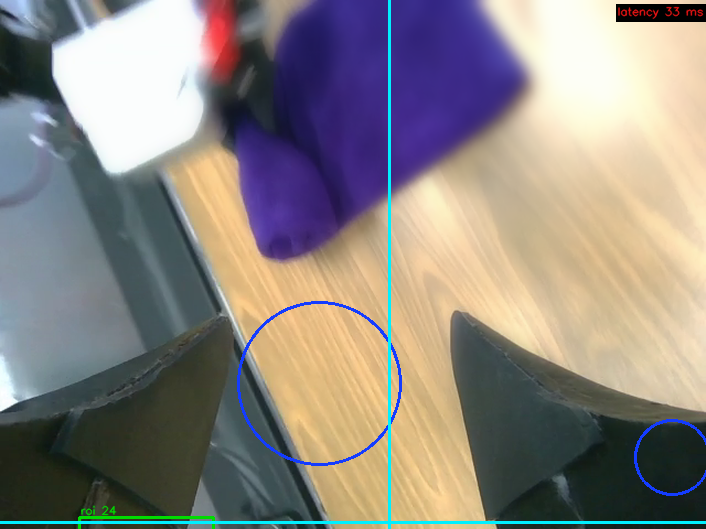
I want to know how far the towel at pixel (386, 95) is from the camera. 28.8 centimetres.
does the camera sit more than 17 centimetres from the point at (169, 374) No.
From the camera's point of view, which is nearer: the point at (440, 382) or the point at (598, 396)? The point at (598, 396).
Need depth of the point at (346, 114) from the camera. 30.5 centimetres.
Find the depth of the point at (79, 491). 6.7 centimetres.
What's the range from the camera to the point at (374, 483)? 33.5 centimetres.
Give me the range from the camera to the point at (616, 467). 5.5 centimetres.
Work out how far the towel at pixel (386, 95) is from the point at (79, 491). 27.4 centimetres.
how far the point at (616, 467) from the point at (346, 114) 28.6 centimetres.
